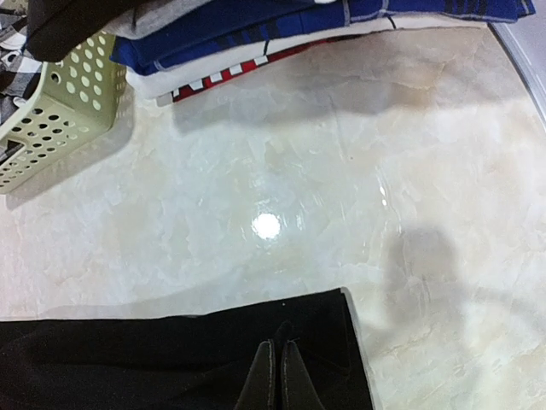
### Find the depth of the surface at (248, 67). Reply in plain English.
From where the picture was taken, the surface at (248, 67) is about 7.2 in away.

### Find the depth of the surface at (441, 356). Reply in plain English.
From where the picture was taken, the surface at (441, 356) is about 5.4 in away.

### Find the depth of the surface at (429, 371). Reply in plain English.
From where the picture was taken, the surface at (429, 371) is about 5.4 in away.

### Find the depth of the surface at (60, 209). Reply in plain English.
From where the picture was taken, the surface at (60, 209) is about 8.3 in away.

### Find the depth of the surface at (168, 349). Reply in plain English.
From where the picture was taken, the surface at (168, 349) is about 6.8 in away.

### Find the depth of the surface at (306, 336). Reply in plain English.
From where the picture was taken, the surface at (306, 336) is about 6.0 in away.

